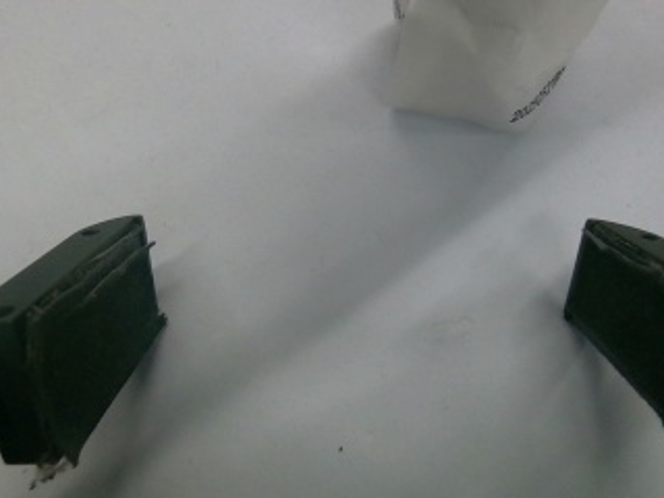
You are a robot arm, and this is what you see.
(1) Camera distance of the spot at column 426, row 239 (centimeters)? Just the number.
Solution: 10.7
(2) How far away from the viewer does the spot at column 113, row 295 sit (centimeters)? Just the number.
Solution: 7.3
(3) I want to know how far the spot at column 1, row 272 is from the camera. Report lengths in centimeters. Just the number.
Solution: 10.2
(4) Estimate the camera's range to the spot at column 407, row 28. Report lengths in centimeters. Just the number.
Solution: 9.4
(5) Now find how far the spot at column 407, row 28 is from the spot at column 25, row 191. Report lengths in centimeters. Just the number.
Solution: 9.8
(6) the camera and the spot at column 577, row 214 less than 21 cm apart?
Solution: Yes.
